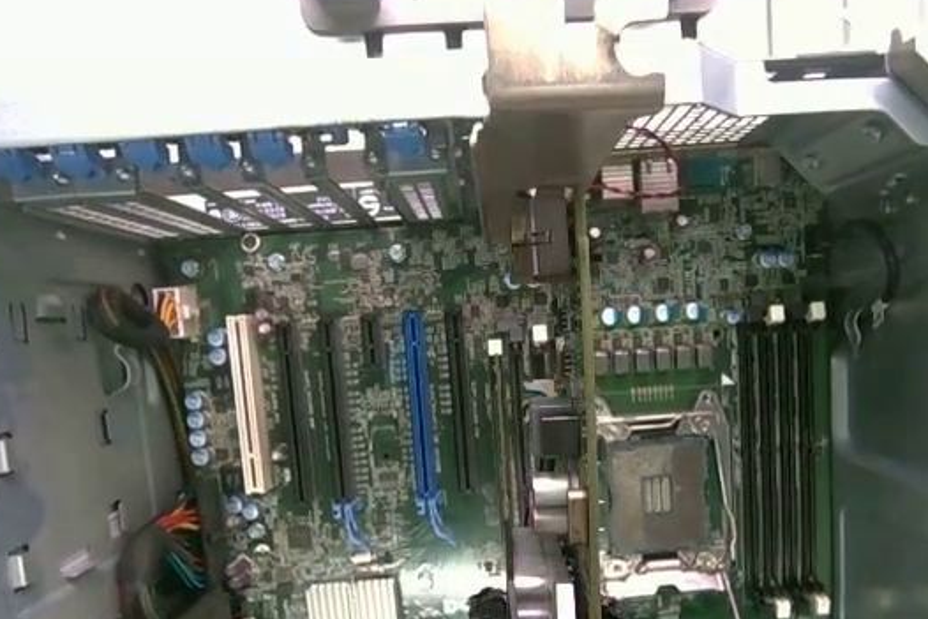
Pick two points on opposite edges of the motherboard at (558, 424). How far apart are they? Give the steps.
True size ≈ 31.7 cm
Edges: (189, 435), (826, 417)
Size in the image = √((826 − 189)² + (435 − 417)²) = 637 px
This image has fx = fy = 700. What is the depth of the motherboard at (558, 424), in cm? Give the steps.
Depth = focal length × true size ÷ size in the image = 700 × 31.7 ÷ 637 = 34.8 cm
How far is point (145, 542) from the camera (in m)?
0.290
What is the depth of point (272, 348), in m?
0.338
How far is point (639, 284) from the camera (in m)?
0.342
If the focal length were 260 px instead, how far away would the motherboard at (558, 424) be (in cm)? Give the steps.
Depth = focal length × true size ÷ size in the image = 260 × 31.7 ÷ 637 = 12.9 cm
